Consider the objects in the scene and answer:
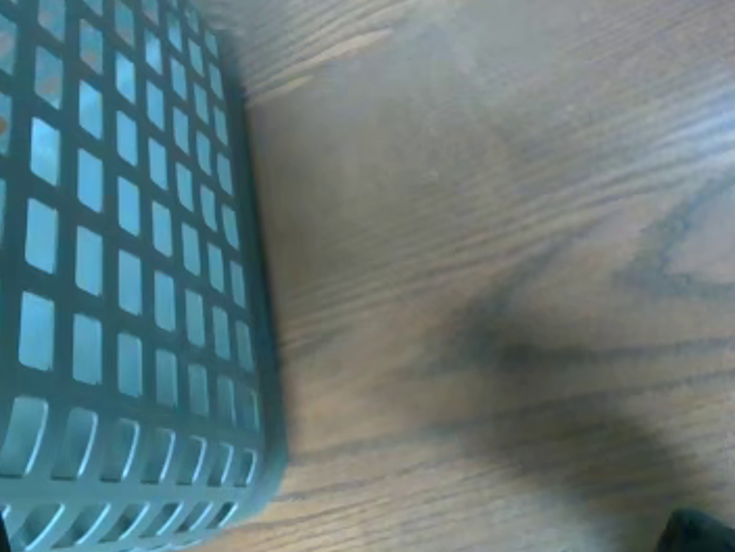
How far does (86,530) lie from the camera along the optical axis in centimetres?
23.8

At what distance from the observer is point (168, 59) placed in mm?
366

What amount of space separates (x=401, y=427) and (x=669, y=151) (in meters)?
0.188

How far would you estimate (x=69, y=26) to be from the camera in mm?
283

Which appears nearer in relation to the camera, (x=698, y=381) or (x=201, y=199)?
(x=698, y=381)

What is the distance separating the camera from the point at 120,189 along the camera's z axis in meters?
0.283

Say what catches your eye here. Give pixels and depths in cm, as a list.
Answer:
- basket (32, 239): 22.6 cm

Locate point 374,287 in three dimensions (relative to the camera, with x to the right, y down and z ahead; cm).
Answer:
(0.3, 0.7, 38.6)

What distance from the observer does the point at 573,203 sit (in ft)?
1.153

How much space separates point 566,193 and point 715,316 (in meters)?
0.093

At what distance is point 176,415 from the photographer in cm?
27.7

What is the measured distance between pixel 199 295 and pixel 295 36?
0.241m

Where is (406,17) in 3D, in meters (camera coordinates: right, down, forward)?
(0.024, -0.165, 0.444)

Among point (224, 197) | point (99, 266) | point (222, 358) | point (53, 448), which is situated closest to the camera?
point (53, 448)

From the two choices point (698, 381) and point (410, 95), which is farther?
point (410, 95)

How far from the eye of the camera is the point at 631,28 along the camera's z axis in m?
0.370

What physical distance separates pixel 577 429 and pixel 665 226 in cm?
10.4

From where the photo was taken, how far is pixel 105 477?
0.231 meters
